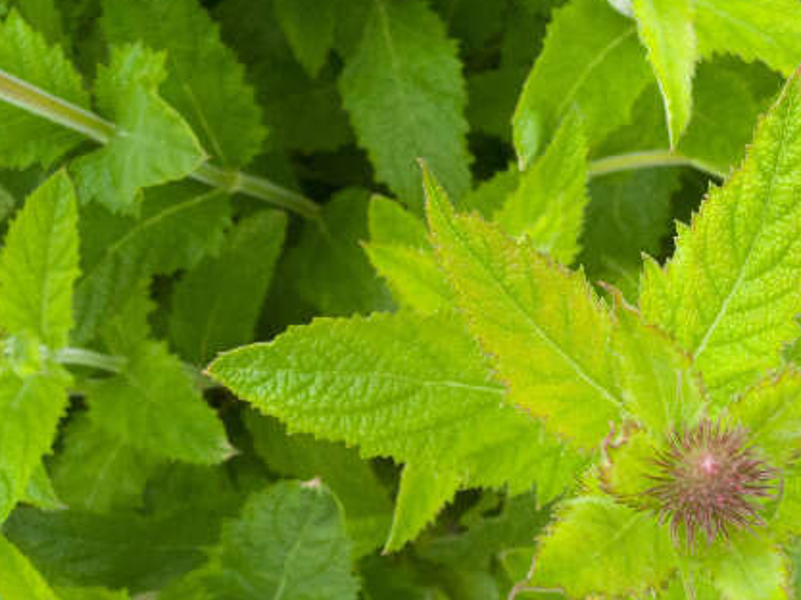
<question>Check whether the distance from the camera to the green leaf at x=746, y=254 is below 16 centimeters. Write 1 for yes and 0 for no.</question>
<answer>0</answer>
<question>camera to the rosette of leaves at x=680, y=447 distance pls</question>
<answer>It's 27.0 centimeters away.</answer>
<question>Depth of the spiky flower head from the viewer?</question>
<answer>Roughly 26.3 centimeters.</answer>
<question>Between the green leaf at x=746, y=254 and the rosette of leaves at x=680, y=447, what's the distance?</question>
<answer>I get 3.8 centimeters.</answer>
